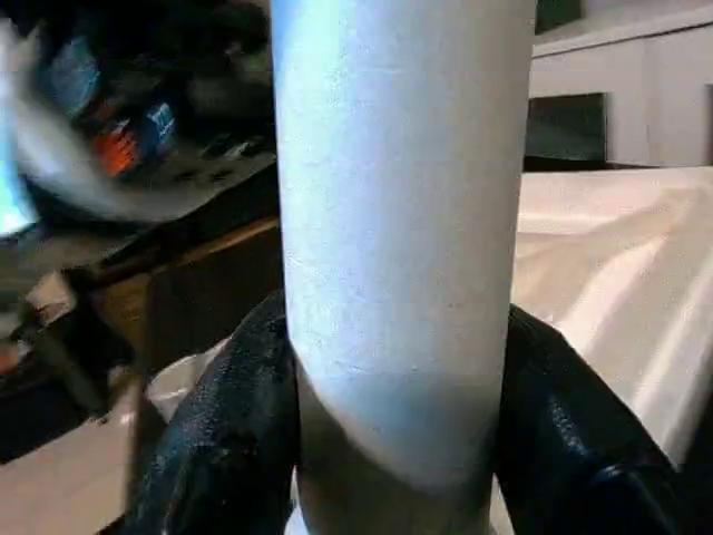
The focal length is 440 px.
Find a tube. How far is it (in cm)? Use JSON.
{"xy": [402, 94], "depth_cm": 5.9}
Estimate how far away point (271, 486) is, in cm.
6.7
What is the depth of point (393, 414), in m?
0.07
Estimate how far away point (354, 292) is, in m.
0.07
